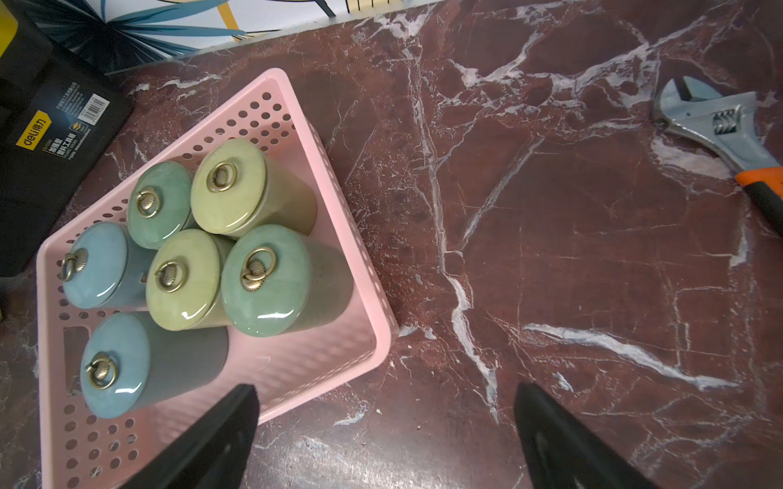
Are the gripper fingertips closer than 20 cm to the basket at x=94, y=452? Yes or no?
no
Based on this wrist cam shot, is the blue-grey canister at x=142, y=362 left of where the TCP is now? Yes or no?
yes
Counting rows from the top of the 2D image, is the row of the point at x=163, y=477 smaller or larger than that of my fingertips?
larger
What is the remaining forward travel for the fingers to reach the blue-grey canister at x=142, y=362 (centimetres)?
10.0 cm
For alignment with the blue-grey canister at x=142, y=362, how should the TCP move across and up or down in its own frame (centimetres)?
left 20.5 cm / down 10.1 cm
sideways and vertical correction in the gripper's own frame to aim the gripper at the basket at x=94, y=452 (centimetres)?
left 29.1 cm / down 21.1 cm
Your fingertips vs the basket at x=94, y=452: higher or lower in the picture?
higher
